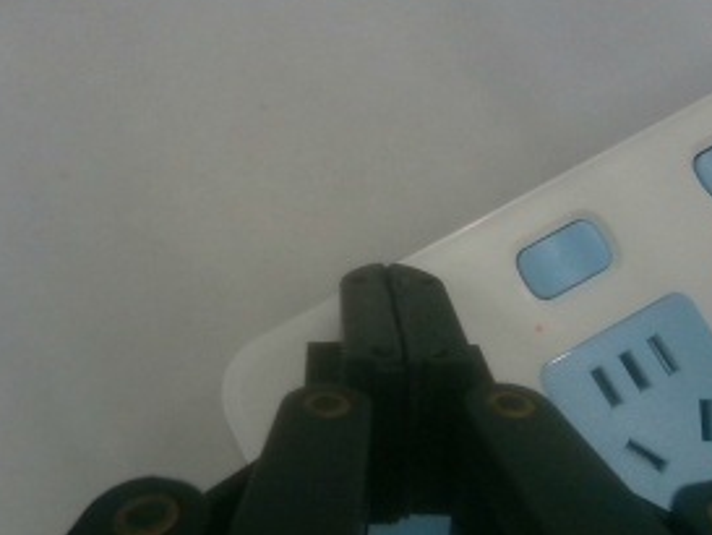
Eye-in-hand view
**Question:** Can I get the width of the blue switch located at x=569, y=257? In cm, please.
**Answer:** 1.1 cm

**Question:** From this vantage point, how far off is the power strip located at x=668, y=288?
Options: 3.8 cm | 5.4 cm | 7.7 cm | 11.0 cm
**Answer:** 11.0 cm

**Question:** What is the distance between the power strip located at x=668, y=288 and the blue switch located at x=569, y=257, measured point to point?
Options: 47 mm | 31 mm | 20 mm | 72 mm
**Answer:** 20 mm

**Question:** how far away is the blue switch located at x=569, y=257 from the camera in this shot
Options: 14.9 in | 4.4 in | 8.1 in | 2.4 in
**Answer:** 4.4 in

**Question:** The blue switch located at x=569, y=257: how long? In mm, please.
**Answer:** 18 mm

